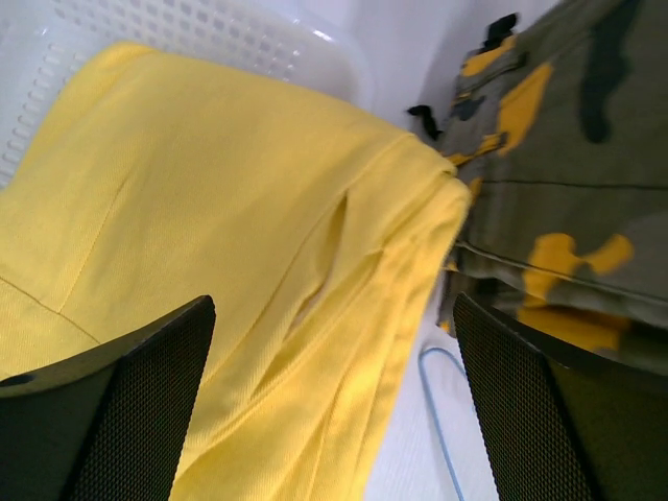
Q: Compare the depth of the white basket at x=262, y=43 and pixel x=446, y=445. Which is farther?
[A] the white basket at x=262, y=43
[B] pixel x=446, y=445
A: B
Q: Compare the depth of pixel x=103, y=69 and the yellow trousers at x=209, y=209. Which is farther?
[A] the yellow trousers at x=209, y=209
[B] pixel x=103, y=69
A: B
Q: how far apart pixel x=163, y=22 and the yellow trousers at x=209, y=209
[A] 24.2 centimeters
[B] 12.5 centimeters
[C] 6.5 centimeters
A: B
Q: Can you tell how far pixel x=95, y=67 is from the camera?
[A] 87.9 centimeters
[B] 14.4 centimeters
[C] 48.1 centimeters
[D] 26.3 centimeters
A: D
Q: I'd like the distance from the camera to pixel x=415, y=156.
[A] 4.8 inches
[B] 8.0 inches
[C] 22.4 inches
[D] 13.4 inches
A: B
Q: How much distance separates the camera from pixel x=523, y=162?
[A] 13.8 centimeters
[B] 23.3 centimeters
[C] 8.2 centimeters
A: B
